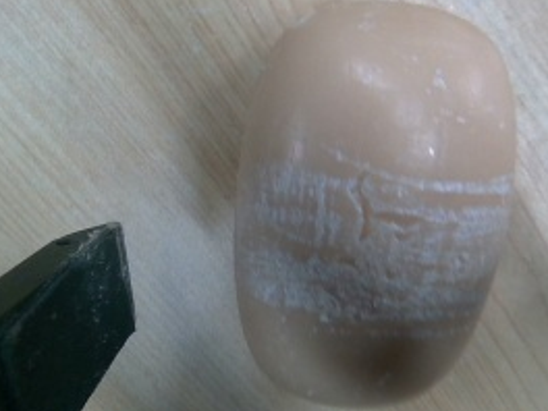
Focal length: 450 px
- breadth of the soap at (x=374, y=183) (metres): 0.05
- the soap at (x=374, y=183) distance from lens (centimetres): 7
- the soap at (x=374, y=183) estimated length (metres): 0.08
